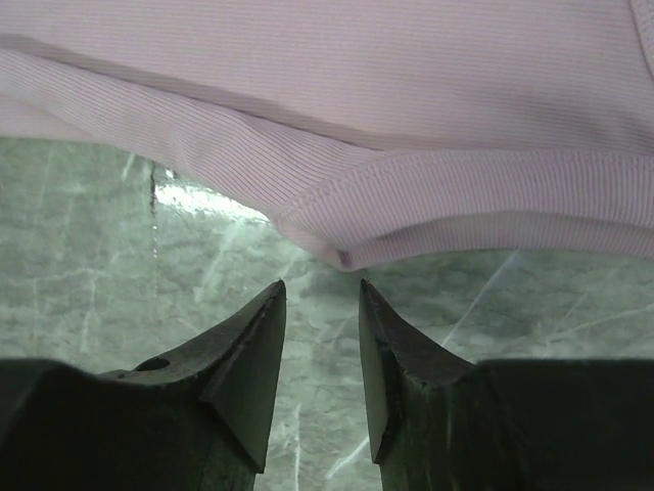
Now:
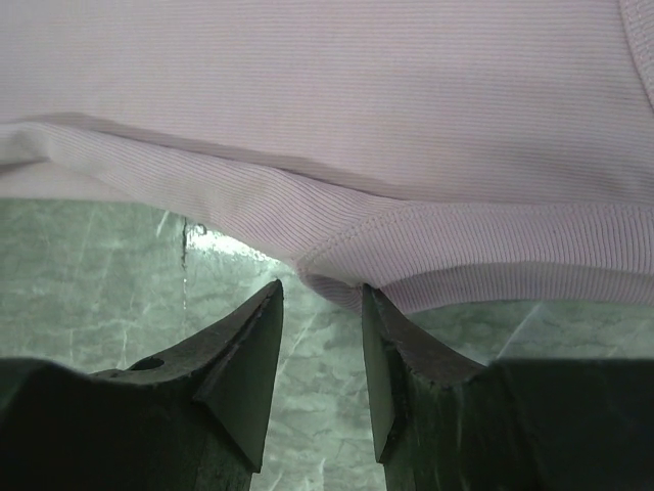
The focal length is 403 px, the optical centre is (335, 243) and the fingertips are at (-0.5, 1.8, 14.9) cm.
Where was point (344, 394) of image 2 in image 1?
[319, 343]
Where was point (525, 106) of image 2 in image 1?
[515, 43]
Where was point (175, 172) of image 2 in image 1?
[138, 110]
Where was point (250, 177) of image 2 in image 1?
[221, 121]
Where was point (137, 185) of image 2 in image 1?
[97, 123]
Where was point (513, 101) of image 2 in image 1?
[503, 37]
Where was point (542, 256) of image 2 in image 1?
[521, 205]
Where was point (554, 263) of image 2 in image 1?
[533, 212]
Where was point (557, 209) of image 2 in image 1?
[539, 155]
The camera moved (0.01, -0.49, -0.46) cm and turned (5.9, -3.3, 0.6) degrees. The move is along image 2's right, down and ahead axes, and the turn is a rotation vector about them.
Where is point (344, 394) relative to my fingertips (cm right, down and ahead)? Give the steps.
In image 1: (319, 343)
Lens distortion: small
Without the rotation = (319, 343) rotated by (-5.9, 3.3, -0.6) degrees = (343, 388)
Parallax in y = 388 - 394 = -6 px, too small to triangulate
Depth: about 18.6 cm
Right of the camera = (x - centre x) * depth / focal length = (344 - 335) * 18.6 / 403 = 0.4 cm
Down from the camera = (y - centre y) * depth / focal length = (394 - 243) * 18.6 / 403 = 7.0 cm
From the fingertips = (right, down, depth) - fingertips = (0.4, 7.0, 18.6) - (-0.5, 1.8, 14.9) = (0.9, 5.2, 3.7) cm
If I closed now, would that point be between the fingertips? no
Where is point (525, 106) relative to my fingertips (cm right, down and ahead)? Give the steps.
In image 1: (515, 43)
Lens distortion: small
Without the rotation = (515, 43) rotated by (-5.9, 3.3, -0.6) degrees = (533, 86)
Parallax in y = 86 - 106 = -20 px
Pixels from centre = 86 - 243 = -157 px
Depth = (focal length * move down - pixels from centre * move ahead) / parallax = (403 * (-0.49) - (-157) * (-0.46)) / (-20) = (-197.47 - 72.22) / (-20) = -269.69 / (-20) = 13.5 cm
Right of the camera = (x - centre x) * depth / focal length = (525 - 335) * 13.5 / 403 = 6.4 cm
Down from the camera = (y - centre y) * depth / focal length = (106 - 243) * 13.5 / 403 = -4.6 cm
From the fingertips = (right, down, depth) - fingertips = (6.4, -4.6, 13.5) - (-0.5, 1.8, 14.9) = (6.9, -6.4, -1.4) cm
If I closed now, would that point be between the fingertips? no
